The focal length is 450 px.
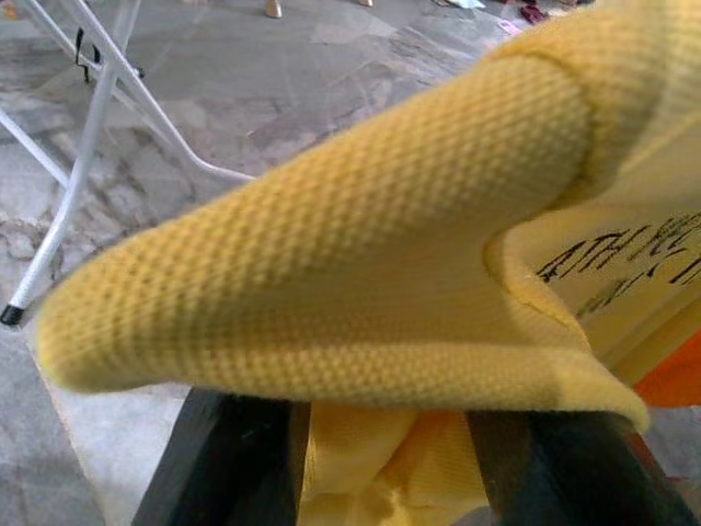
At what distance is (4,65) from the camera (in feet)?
3.43

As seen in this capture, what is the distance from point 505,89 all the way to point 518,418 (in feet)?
0.15

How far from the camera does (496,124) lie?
54 millimetres

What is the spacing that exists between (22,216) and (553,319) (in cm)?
102.1

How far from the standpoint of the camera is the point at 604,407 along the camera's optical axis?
6.1cm

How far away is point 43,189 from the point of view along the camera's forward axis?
0.88 metres

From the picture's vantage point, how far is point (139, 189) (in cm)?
93.5

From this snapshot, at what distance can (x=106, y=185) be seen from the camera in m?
0.92

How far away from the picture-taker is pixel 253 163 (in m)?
1.07

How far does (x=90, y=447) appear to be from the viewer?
654mm

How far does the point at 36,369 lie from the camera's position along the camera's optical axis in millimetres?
694

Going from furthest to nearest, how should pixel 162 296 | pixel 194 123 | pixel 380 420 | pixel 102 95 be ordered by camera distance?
pixel 194 123 > pixel 102 95 > pixel 380 420 > pixel 162 296

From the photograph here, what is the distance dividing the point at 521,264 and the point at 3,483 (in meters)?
0.79

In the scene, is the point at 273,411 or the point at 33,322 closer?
the point at 273,411

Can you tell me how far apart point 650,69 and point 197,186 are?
3.324ft

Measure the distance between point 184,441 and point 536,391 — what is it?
0.05 meters

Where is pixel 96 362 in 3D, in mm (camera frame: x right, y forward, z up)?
(-31, 53, -12)

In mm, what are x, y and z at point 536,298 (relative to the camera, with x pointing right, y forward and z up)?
(27, 66, -5)

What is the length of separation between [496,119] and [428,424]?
61 millimetres

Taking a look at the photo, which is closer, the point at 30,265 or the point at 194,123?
the point at 30,265

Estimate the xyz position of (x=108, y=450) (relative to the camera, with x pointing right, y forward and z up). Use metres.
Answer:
(-0.368, 0.658, -0.277)

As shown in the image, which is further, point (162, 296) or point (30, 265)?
point (30, 265)

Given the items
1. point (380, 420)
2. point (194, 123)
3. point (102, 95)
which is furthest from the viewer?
point (194, 123)
